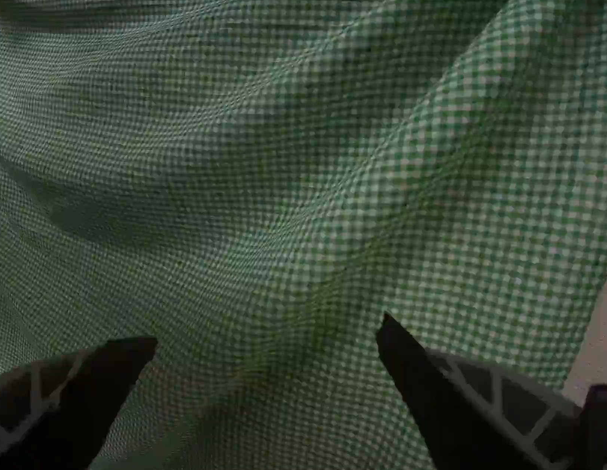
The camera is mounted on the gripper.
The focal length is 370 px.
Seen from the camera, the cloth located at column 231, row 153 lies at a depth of 9.9 inches.
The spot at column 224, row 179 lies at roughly 10.3 inches from the camera.
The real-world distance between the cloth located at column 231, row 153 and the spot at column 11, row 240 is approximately 13.2 inches.
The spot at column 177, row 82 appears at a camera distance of 10.9 inches.
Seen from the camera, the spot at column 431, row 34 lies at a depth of 8.0 inches.
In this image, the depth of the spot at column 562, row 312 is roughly 7.4 inches.
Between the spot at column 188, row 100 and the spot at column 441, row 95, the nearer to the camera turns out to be the spot at column 441, row 95.
